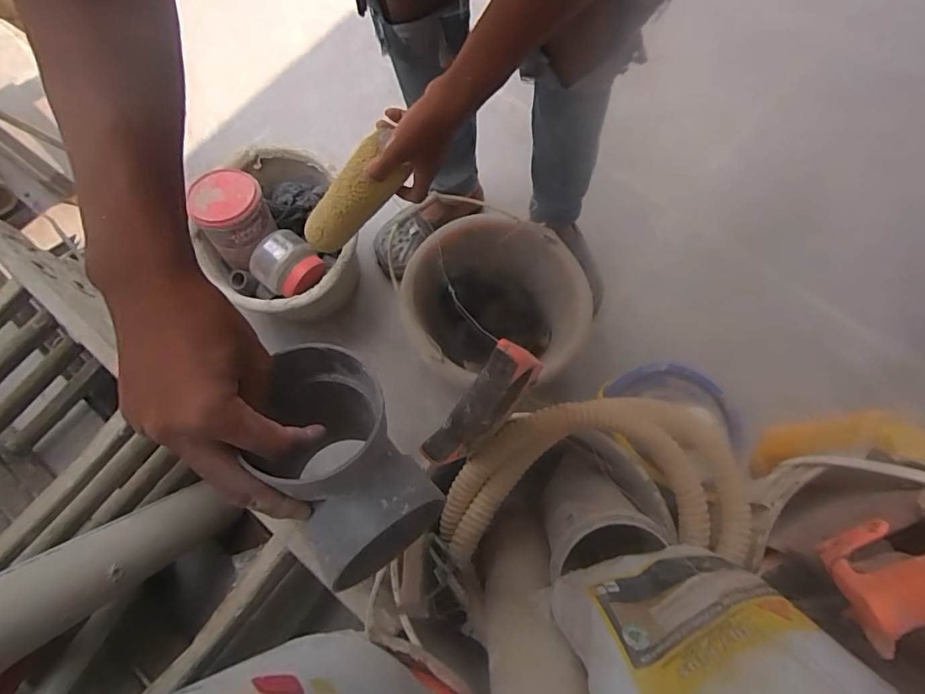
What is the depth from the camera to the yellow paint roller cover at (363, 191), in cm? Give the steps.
Opposite edges: (388, 142), (304, 229)
True size across the line of sight ≈ 14.8 cm
Size in the image = √((388 − 304)² + (229 − 142)²) = 121 px
Focal length ≈ 500 px
Distance = focal length × true size / size in the image = 500 × 14.8 / 121 = 61.2 cm
